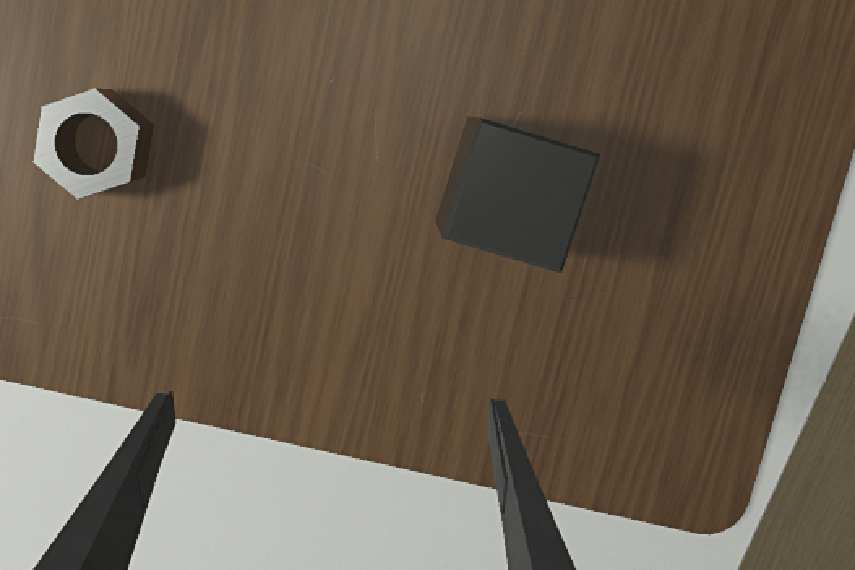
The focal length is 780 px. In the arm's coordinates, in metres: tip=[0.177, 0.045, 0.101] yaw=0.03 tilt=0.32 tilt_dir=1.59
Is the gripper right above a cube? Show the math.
Cube: pixel (515, 194)
Where the gripper would land: (355, 281)
Error right in the image ≈ 0.050 m
Error up in the image ≈ 0.038 m
Image right, in the arm's axes = (cos(yaw), sin(yaw)) = (cos(0.03), sin(0.03)) = (1.000, 0.030)
Image up, in the arm's axes = (-sin(yaw), cos(yaw)) = (-0.030, 1.000)
Move = error right × image right + error up × image up = 0.050 × (1.000, 0.030) + 0.038 × (-0.030, 1.000) = (0.049, 0.040) m
Target = tip + move = (0.177, 0.045) + (0.049, 0.040) = (0.226, 0.085) m
Length of the move = √(0.049² + 0.040²) = 0.063 m
Lined up (within 0.02 m)? 0.063 ≥ 0.02, so no
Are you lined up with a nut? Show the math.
Nut: pixel (64, 146)
Where the gripper would land: (355, 281)
Error right in the image ≈ -0.099 m
Error up in the image ≈ 0.047 m
Image right, in the arm's axes = (cos(yaw), sin(yaw)) = (cos(0.03), sin(0.03)) = (1.000, 0.030)
Image up, in the arm's axes = (-sin(yaw), cos(yaw)) = (-0.030, 1.000)
Move = error right × image right + error up × image up = -0.099 × (1.000, 0.030) + 0.047 × (-0.030, 1.000) = (-0.100, 0.044) m
Target = tip + move = (0.177, 0.045) + (-0.100, 0.044) = (0.077, 0.089) m
Length of the move = √((-0.100)² + 0.044²) = 0.109 m
Lined up (within 0.02 m)? 0.109 ≥ 0.02, so no
